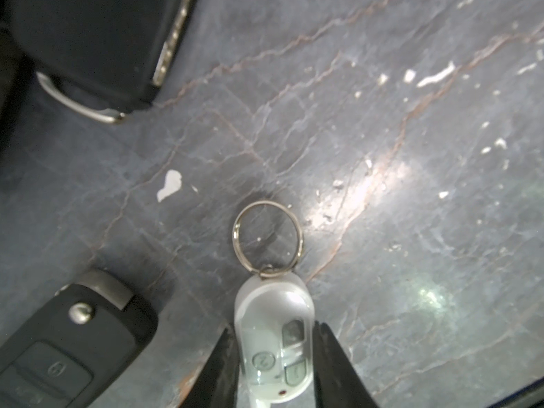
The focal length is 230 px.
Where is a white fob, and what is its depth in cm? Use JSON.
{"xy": [274, 309], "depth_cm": 8.3}
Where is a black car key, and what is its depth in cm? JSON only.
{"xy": [79, 341], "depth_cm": 7.5}
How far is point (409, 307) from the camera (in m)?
0.107
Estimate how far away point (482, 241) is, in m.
0.102
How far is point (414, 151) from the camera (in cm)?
8.7
